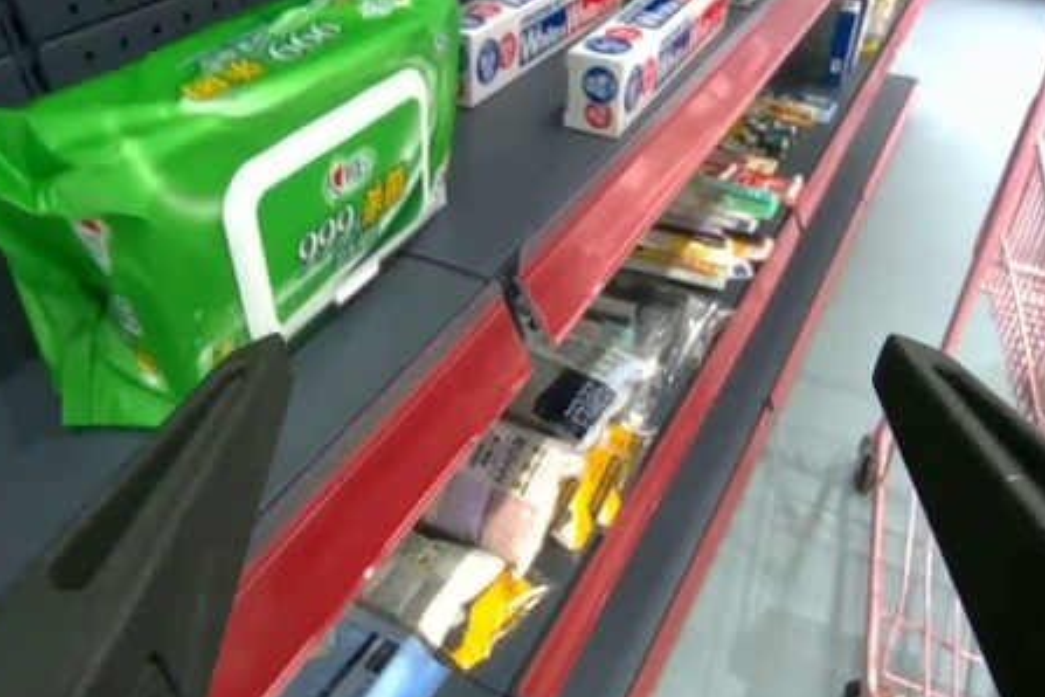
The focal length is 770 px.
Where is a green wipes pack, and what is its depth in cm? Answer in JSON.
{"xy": [206, 188], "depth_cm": 23.7}
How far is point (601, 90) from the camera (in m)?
0.42
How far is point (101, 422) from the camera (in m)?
0.28
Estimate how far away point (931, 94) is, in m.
2.51
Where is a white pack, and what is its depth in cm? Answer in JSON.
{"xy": [627, 61], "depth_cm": 41.5}
